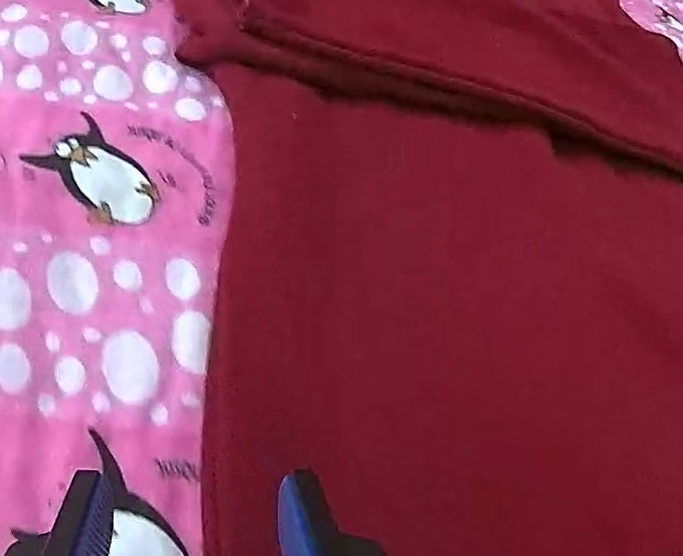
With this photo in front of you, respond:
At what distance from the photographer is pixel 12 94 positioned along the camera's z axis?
0.749 ft

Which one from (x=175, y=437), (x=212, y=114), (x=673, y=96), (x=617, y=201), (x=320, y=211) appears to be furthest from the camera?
(x=673, y=96)

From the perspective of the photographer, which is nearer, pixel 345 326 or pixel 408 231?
pixel 345 326

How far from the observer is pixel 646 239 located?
314 millimetres

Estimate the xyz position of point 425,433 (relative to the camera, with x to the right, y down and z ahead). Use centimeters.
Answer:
(2.9, 5.1, 19.8)

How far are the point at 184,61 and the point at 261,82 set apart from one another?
0.140ft

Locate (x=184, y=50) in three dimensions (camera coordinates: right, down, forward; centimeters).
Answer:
(-7.0, -10.9, 27.0)

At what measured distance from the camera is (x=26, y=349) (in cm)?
17.2

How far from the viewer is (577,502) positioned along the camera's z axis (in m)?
0.203

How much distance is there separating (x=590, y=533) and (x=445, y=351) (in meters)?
0.088

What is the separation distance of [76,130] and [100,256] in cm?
6.5

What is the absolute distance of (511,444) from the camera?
208 mm

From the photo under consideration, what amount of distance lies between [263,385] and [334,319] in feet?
0.124

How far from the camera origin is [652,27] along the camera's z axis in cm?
55.1

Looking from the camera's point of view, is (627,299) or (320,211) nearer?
(320,211)

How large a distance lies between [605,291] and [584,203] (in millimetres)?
58

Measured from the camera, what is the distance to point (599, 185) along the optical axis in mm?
329

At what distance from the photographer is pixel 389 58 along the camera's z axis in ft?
0.955

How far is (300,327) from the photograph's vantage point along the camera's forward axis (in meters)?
0.203

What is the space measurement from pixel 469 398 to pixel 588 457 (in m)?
0.057

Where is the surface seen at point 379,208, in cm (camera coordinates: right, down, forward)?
(1.6, -2.8, 25.1)

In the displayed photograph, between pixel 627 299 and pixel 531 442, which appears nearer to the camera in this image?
pixel 531 442

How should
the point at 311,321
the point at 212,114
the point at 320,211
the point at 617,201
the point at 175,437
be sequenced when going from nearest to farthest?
the point at 175,437, the point at 311,321, the point at 320,211, the point at 212,114, the point at 617,201
